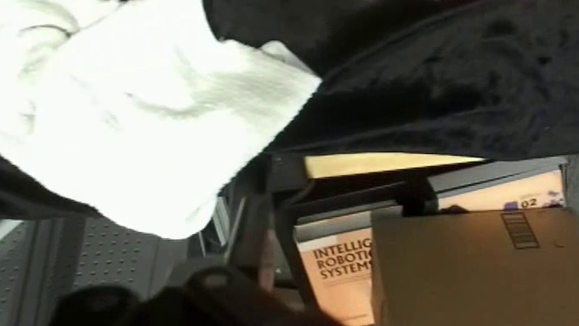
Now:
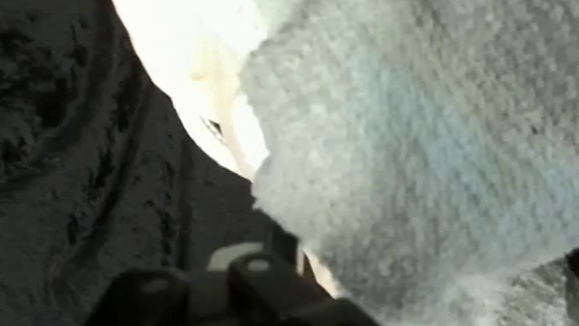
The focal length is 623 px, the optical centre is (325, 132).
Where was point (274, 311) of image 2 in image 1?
on the gripper
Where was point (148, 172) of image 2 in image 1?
out of view
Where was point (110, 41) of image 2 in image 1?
out of view
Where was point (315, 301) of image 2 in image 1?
on the gripper
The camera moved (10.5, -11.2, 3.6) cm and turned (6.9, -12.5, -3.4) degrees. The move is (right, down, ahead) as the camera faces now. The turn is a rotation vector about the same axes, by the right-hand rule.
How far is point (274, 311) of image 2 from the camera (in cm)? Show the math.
In image 1: it moves with the camera, so can't triangulate
Depth by eye ≈ 10.4 cm
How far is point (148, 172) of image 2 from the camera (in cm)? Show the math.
In image 1: out of view, so can't triangulate
Depth by eye ≈ 35.0 cm
